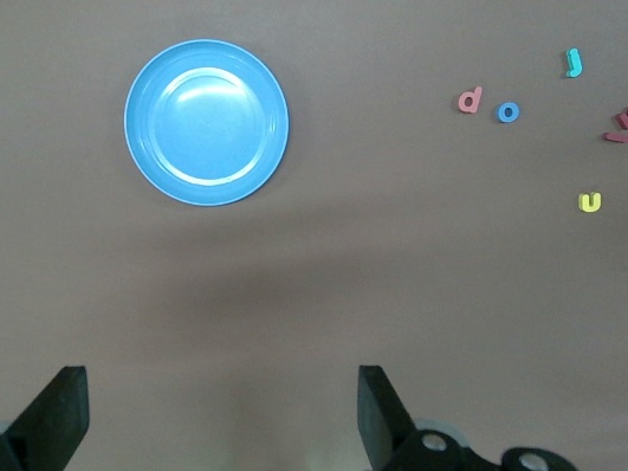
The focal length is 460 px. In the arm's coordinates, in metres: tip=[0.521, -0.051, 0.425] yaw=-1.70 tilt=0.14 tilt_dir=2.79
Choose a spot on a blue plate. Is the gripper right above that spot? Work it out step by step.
Blue plate: at (208, 121)
Going straight down, the gripper lands at: (254, 178)
Gap right in the picture ≈ -0.056 m
Gap up in the picture ≈ 0.071 m
Picture right, in the arm's axes = (cos(yaw), sin(yaw)) = (cos(-1.70), sin(-1.70)) = (-0.129, -0.992)
Picture up, in the arm's axes = (-sin(yaw), cos(yaw)) = (0.992, -0.129)
Move = gap right * picture right + gap up * picture up = -0.056 * (-0.129, -0.992) + 0.071 * (0.992, -0.129) = (0.078, 0.046) m
Goal = tip + move = (0.521, -0.051) + (0.078, 0.046) = (0.599, -0.005) m
Distance to move = sqrt(0.078^2 + 0.046^2) = 0.091 m
Lined up (within 0.02 m)? 0.091 >= 0.02, so no
